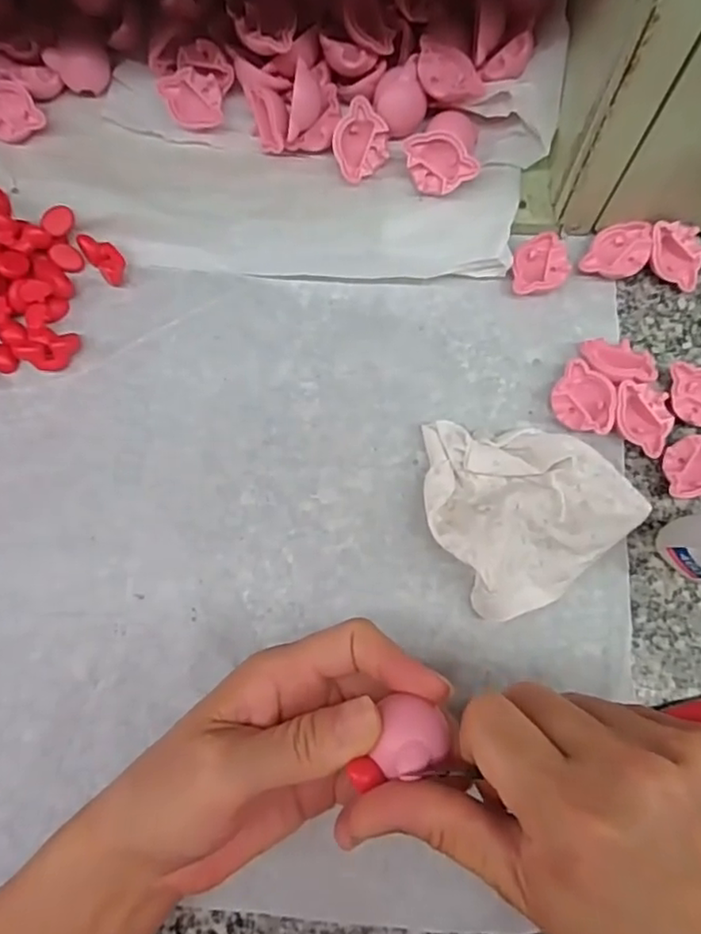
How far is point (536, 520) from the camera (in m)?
0.28
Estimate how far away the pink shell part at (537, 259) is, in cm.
32.5
